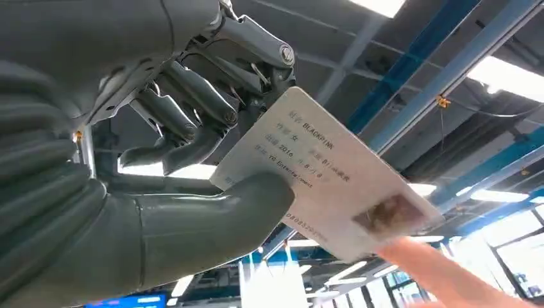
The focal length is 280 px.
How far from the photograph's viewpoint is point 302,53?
220.7 cm

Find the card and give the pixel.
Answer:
(334, 188)
